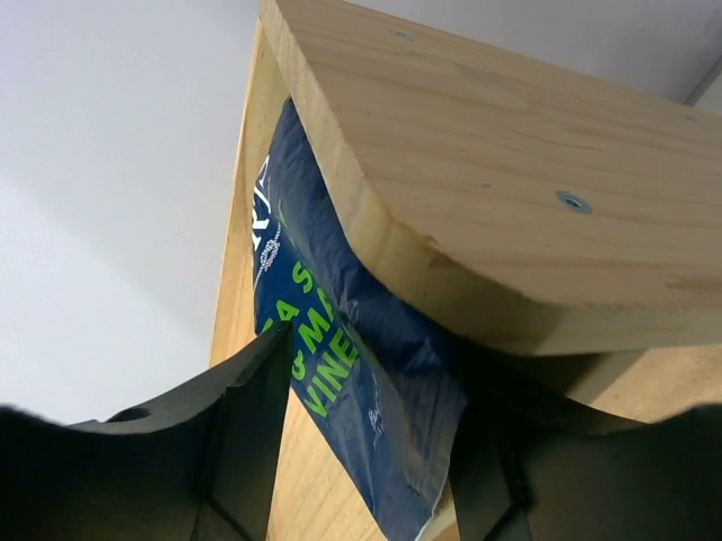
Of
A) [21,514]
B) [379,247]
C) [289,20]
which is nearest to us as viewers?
[21,514]

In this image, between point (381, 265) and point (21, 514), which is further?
point (381, 265)

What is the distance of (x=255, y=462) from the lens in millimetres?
102

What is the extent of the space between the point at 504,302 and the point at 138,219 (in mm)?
425

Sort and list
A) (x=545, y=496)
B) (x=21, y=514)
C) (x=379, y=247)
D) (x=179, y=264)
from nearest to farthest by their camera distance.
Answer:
(x=21, y=514), (x=545, y=496), (x=379, y=247), (x=179, y=264)

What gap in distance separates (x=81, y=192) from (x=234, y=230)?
0.686ft

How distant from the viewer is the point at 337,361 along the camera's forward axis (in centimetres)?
16.3

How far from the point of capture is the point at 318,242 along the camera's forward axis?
0.124 metres

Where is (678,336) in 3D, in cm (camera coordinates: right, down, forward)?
(6.9, 1.3, 9.6)

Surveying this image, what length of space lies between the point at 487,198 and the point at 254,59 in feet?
0.523

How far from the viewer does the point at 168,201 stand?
41.6 centimetres

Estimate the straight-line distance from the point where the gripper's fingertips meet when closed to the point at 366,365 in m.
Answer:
0.012

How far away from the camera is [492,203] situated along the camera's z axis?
0.094m

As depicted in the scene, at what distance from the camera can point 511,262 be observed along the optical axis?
79mm

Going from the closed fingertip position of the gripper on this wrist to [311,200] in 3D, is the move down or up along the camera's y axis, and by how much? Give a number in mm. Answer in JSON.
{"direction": "up", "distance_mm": 42}

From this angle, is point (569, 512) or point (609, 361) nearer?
point (569, 512)

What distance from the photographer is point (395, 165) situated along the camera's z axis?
0.308 feet

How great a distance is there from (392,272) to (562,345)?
3.5 centimetres

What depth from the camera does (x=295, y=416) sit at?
31.0cm

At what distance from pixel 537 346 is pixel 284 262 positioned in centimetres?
12.0

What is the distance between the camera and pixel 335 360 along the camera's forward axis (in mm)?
164

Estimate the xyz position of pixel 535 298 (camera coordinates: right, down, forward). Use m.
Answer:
(0.028, 0.004, 0.073)

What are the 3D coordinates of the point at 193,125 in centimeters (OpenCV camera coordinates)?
(-14.7, -12.8, 37.6)

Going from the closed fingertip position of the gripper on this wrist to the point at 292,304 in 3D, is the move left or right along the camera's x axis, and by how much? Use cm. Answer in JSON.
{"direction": "left", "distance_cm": 2.8}

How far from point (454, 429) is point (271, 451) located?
0.177 feet

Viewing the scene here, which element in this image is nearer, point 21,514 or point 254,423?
point 21,514

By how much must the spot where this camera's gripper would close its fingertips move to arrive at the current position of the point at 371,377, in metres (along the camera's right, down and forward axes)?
(0.004, 0.015, 0.002)
